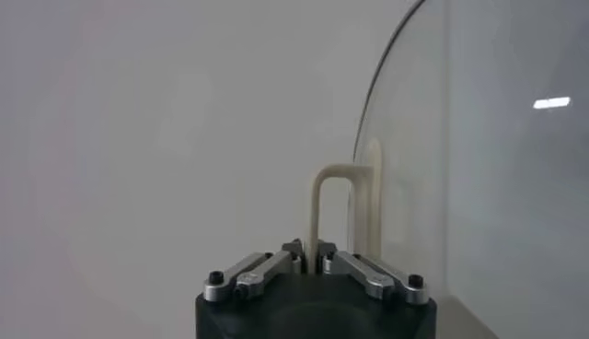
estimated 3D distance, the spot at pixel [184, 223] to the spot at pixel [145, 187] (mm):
103
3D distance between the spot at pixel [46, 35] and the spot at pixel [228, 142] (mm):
409
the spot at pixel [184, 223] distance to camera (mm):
596
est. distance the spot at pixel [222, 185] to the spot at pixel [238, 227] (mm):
88
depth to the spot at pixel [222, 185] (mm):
590
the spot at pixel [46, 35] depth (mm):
581
